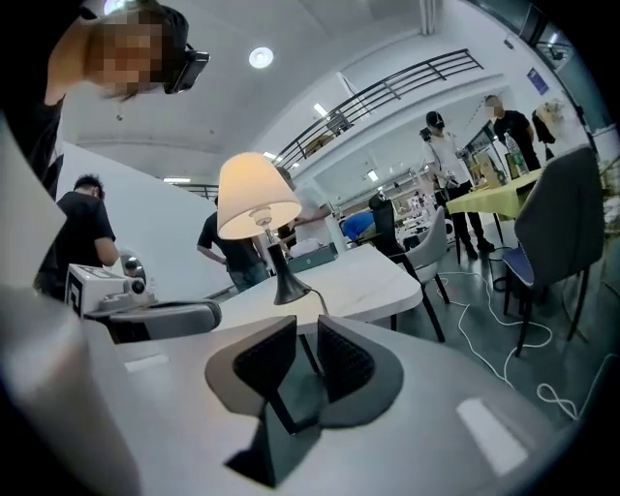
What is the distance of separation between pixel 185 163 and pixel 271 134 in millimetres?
3697

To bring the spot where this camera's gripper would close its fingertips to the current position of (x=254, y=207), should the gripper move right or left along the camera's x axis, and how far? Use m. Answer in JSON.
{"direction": "left", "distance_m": 0.088}

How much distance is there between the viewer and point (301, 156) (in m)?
3.605

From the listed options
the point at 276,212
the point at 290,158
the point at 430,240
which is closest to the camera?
the point at 276,212

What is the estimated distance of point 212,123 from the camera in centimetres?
342.1

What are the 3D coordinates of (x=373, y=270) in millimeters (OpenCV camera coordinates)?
(140, 54, 294)

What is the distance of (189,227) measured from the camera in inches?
69.92

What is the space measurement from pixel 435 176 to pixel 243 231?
2158mm

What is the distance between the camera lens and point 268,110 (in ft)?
11.314

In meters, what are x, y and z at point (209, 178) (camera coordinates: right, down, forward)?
(-4.506, -3.079, 5.712)

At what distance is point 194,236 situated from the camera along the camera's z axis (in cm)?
180.8

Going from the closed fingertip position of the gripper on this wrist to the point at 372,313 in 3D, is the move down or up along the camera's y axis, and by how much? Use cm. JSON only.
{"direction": "down", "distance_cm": 2.7}

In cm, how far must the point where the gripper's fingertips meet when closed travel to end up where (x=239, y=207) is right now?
22.1

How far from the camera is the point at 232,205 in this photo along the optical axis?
10.11 inches

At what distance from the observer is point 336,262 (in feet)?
1.968

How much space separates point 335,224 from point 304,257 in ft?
8.289

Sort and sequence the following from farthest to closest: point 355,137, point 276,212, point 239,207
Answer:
1. point 355,137
2. point 276,212
3. point 239,207

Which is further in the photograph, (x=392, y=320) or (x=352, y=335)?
(x=392, y=320)

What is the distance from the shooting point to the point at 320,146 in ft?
10.594

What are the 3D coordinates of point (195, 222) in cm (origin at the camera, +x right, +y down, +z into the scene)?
(-167.1, -34.3, 186.6)

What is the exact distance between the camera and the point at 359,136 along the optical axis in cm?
242.6

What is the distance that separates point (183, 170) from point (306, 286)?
7623mm

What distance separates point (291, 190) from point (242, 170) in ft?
0.375

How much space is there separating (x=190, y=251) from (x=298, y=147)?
3.620 meters

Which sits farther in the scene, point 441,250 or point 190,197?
point 190,197

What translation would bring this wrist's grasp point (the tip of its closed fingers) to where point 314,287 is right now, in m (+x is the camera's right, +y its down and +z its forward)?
(0.024, 0.051, 0.249)

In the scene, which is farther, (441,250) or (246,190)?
(441,250)
